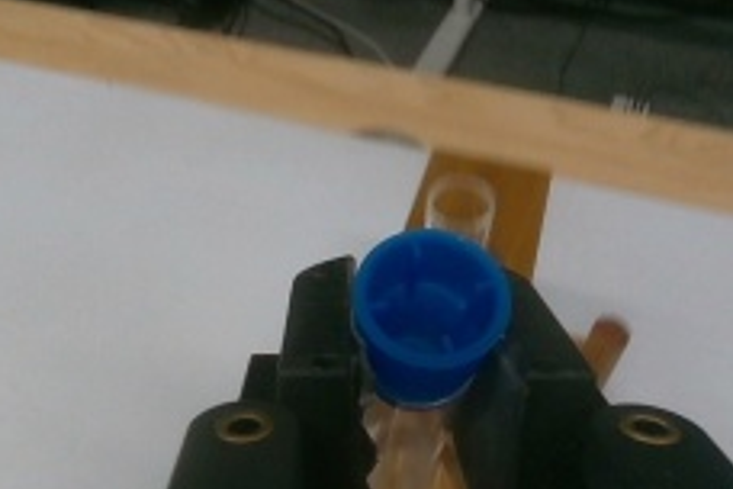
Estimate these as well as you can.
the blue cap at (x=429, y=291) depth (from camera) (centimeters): 8.8
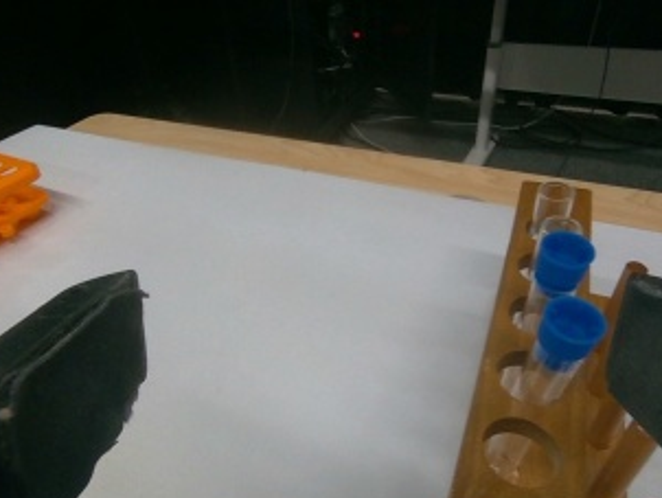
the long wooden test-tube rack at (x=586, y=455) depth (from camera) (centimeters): 14.1
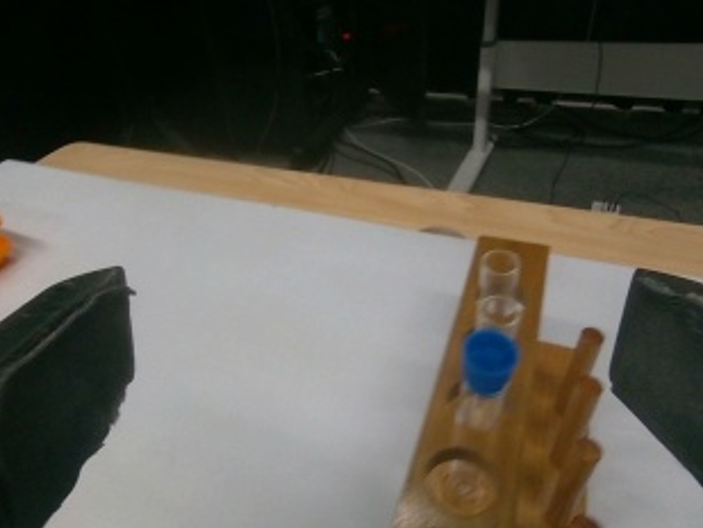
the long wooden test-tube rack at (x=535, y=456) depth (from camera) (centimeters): 23.6
